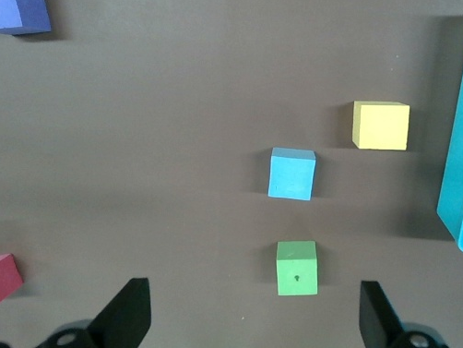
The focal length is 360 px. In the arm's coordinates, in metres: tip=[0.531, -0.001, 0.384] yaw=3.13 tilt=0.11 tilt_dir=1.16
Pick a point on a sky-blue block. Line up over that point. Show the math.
Sky-blue block: at (292, 165)
Going straight down, the gripper lands at: (282, 143)
Gap right in the picture ≈ 0.015 m
Gap up in the picture ≈ -0.022 m
Picture right, in the arm's axes = (cos(yaw), sin(yaw)) = (cos(3.13), sin(3.13)) = (-1.000, 0.012)
Picture up, in the arm's axes = (-sin(yaw), cos(yaw)) = (-0.012, -1.000)
Move = gap right × picture right + gap up × picture up = 0.015 × (-1.000, 0.012) + (-0.022) × (-0.012, -1.000) = (-0.015, 0.022) m
New position = tip + move = (0.531, -0.001) + (-0.015, 0.022) = (0.516, 0.021) m
Length of the move = √((-0.015)² + 0.022²) = 0.027 m
Lined up to begin with (within 0.02 m)? 0.027 ≥ 0.02, so no
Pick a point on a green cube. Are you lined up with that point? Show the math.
Green cube: at (296, 256)
Going straight down, the gripper lands at: (282, 143)
Gap right in the picture ≈ 0.019 m
Gap up in the picture ≈ -0.165 m
Picture right, in the arm's axes = (cos(yaw), sin(yaw)) = (cos(3.13), sin(3.13)) = (-1.000, 0.012)
Picture up, in the arm's axes = (-sin(yaw), cos(yaw)) = (-0.012, -1.000)
Move = gap right × picture right + gap up × picture up = 0.019 × (-1.000, 0.012) + (-0.165) × (-0.012, -1.000) = (-0.017, 0.165) m
New position = tip + move = (0.531, -0.001) + (-0.017, 0.165) = (0.514, 0.164) m
Length of the move = √((-0.017)² + 0.165²) = 0.166 m
Lined up (within 0.02 m)? 0.166 ≥ 0.02, so no
